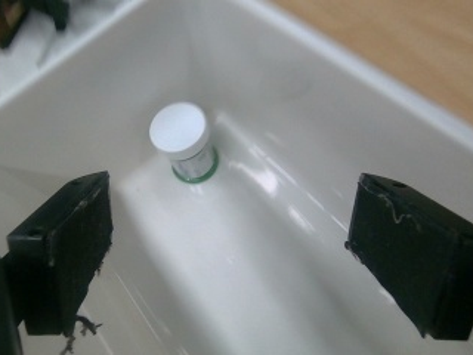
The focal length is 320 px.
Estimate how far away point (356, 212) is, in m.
0.093
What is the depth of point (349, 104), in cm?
15.7
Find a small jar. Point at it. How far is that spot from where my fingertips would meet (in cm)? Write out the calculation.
Where the fingertips would meet: at (224, 202), depth ≈ 11.2 cm
Small jar: at (179, 129), depth ≈ 22.1 cm
Ahead = object depth − fingertip depth = 22.1 − 11.2 = 10.9 cm
Right of the fingertips ≈ -2.2 cm
Down from the fingertips ≈ -4.2 cm
Straight-line distance = √(ahead² + right² + down²) = √(10.9² + (-2.2)² + (-4.2)²) = 11.9 cm
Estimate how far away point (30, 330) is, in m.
0.069
